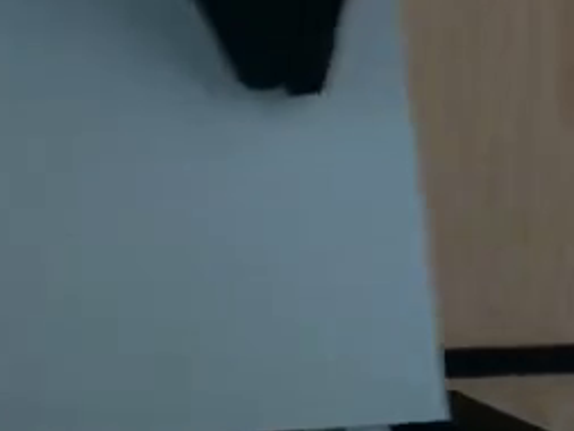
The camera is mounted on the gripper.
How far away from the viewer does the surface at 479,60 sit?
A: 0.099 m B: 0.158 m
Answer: B
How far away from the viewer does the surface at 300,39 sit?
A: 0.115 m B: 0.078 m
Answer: B
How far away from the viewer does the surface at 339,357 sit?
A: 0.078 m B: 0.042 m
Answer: A
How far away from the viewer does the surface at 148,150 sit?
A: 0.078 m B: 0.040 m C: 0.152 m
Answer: A
